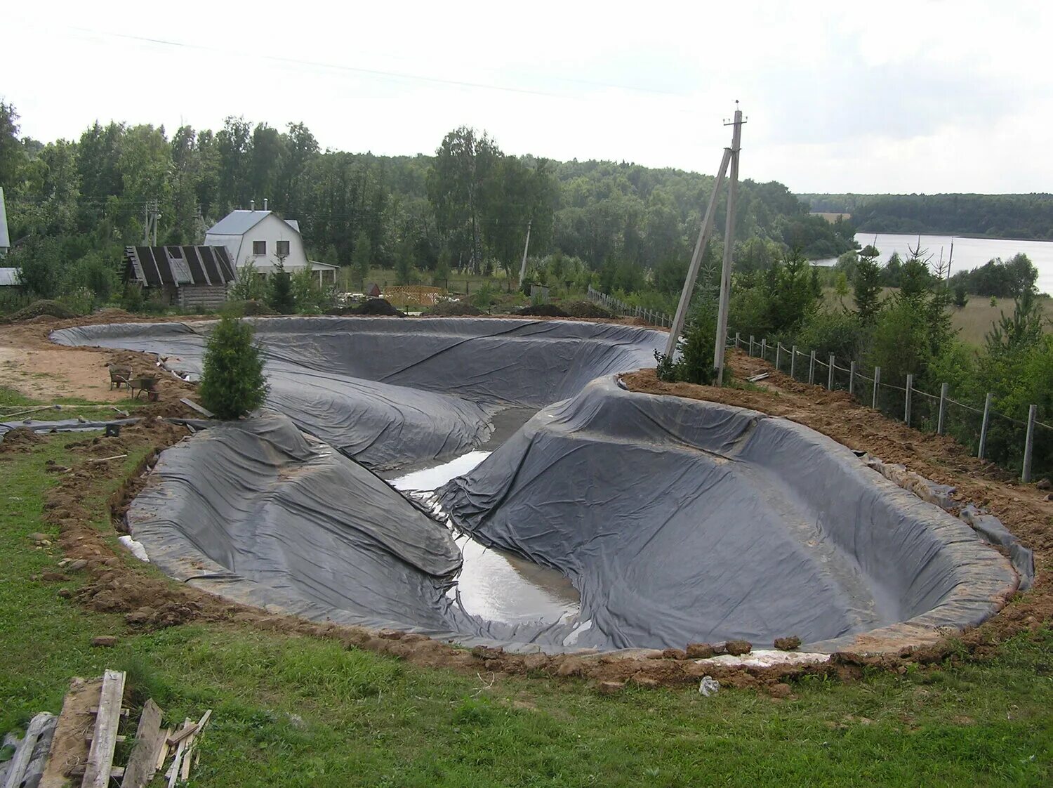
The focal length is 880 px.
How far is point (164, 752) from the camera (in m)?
5.62
